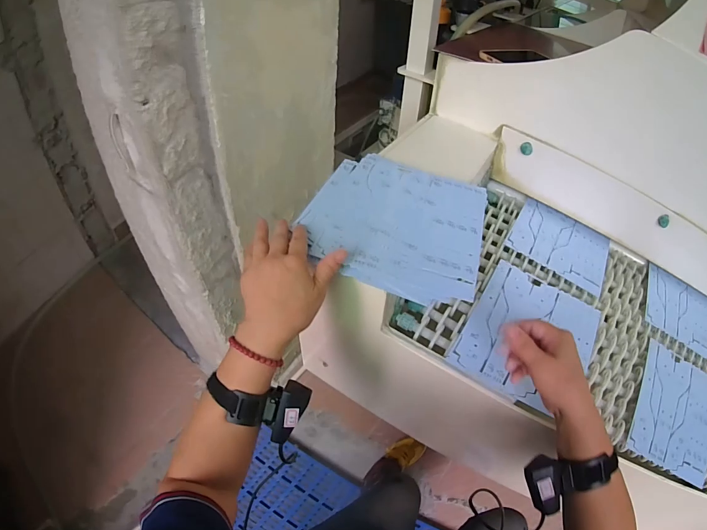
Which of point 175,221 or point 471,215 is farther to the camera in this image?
point 175,221

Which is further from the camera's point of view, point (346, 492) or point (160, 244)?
point (346, 492)

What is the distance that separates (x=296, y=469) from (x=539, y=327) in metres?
1.057

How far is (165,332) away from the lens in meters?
1.482

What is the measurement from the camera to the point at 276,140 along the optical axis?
733mm

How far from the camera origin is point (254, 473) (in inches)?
43.66

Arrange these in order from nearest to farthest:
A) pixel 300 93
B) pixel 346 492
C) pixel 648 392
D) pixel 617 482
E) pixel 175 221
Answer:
pixel 617 482 < pixel 648 392 < pixel 175 221 < pixel 300 93 < pixel 346 492

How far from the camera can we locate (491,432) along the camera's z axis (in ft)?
1.695

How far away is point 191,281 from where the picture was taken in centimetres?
77.4

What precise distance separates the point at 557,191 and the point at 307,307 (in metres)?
0.528

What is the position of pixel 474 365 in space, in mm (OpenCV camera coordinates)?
(155, 131, 465)

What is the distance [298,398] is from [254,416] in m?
0.051

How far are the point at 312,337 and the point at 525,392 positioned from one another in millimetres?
371

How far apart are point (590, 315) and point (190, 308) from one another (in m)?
0.911

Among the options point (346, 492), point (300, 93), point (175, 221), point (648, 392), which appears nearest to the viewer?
point (648, 392)

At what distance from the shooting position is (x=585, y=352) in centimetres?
47.3

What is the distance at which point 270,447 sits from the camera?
1.196 m

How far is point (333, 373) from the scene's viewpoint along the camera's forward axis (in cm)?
69.4

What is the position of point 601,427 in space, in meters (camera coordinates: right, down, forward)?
(0.247, 0.169, 0.299)

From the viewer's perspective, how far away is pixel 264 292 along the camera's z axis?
0.378 m

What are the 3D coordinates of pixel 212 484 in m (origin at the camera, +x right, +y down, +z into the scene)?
(-0.139, 0.225, 0.321)

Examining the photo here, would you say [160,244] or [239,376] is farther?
[160,244]

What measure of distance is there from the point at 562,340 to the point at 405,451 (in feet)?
3.291
